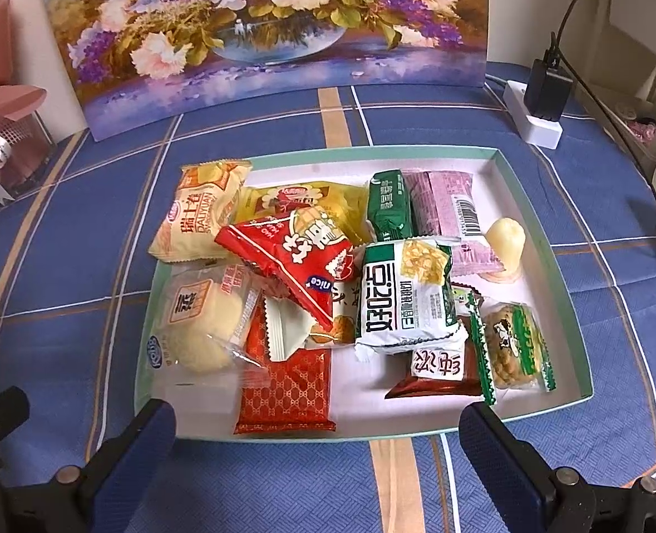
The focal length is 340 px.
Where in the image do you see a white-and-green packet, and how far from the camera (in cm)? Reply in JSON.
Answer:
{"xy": [406, 297], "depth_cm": 18.3}

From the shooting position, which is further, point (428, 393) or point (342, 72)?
point (342, 72)

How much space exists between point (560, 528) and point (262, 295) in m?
0.194

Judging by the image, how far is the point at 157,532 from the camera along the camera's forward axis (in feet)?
0.496

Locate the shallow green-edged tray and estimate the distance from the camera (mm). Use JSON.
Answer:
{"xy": [547, 292], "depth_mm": 220}

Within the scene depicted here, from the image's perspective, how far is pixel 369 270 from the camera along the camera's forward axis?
0.645 feet

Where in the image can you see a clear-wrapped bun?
(197, 325)

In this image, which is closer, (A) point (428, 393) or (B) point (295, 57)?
(A) point (428, 393)

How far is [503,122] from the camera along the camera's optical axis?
1.190ft

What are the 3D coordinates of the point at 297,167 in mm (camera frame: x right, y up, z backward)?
(-27, 90, -299)

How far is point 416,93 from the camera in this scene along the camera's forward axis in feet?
1.313

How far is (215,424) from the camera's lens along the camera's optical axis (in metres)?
0.194

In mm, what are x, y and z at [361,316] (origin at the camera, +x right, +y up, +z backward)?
(18, -27, -185)

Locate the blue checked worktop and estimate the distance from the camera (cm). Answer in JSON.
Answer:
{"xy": [253, 511], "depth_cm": 16.3}

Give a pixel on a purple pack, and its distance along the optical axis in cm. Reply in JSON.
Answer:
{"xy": [442, 200], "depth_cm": 23.6}

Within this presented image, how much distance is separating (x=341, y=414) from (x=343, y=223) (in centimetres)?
12.2

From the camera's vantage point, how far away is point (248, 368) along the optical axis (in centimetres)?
19.7

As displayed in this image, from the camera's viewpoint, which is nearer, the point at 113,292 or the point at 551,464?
the point at 551,464

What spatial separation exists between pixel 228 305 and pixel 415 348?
4.40 inches

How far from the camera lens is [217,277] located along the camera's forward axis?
0.670 feet

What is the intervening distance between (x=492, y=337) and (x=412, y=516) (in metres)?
0.115

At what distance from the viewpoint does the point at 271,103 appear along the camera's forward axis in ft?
1.331

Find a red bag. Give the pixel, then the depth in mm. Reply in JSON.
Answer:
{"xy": [295, 255], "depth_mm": 169}
